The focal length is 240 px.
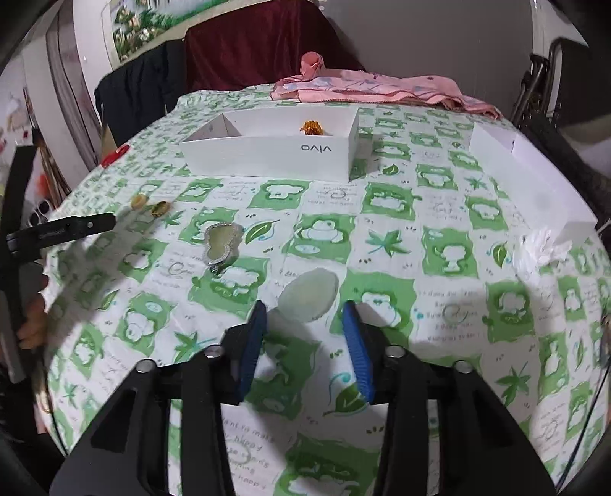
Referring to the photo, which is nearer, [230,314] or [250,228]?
[230,314]

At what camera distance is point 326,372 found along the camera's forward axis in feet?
0.34

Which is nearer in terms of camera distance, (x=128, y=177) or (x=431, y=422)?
(x=431, y=422)

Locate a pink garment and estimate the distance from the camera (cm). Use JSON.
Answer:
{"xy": [382, 90], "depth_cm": 37.8}

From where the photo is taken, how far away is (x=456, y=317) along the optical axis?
112mm

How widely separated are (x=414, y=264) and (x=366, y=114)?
297 millimetres

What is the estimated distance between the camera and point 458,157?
223mm

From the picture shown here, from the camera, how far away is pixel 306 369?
107mm

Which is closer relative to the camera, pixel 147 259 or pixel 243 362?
pixel 243 362

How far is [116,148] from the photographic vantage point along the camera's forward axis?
787mm

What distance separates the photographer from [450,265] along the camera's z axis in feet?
0.44

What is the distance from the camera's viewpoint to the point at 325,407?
0.09 m

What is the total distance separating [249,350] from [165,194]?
9.08 inches

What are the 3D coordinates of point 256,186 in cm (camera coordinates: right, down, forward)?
(-4.5, -6.0, 21.4)

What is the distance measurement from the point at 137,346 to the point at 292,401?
10.6 cm

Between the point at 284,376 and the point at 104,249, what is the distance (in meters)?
0.23

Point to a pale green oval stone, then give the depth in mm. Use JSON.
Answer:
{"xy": [308, 295], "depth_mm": 136}

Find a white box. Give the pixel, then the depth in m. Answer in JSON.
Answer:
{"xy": [267, 153], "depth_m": 0.204}

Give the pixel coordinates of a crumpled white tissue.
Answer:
[542,248]

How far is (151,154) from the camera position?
1.098 ft

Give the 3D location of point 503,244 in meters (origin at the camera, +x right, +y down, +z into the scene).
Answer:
(0.161, -0.005, 0.139)
